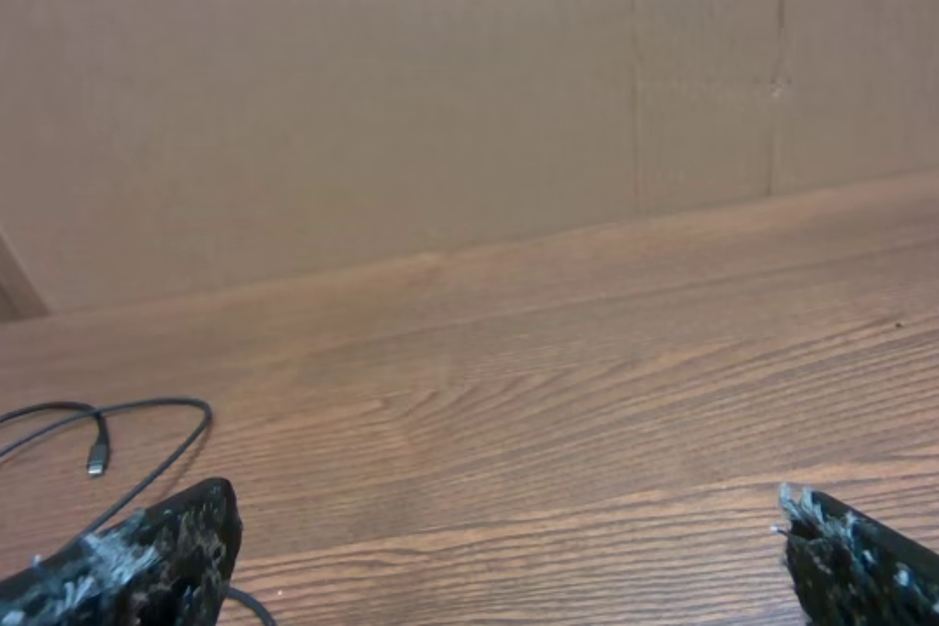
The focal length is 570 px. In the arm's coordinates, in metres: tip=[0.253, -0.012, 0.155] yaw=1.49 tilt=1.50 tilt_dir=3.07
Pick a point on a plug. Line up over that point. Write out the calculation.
Plug: at (96, 456)
Going straight down, the gripper lands: below the image
Error right in the image: about -0.325 m
Error up in the image: about 0.223 m
Image right, in the arm's axes = (cos(yaw), sin(yaw)) = (cos(1.49), sin(1.49)) = (0.081, 0.997)
Image up, in the arm's axes = (-sin(yaw), cos(yaw)) = (-0.997, 0.081)
Move = error right * image right + error up * image up = -0.325 * (0.081, 0.997) + 0.223 * (-0.997, 0.081) = (-0.249, -0.306) m
Target = tip + move = (0.253, -0.012) + (-0.249, -0.306) = (0.004, -0.318) m
Distance to move = sqrt((-0.249)^2 + (-0.306)^2) = 0.395 m
Lined up before the move (within 0.02 m)? 0.395 >= 0.02, so no
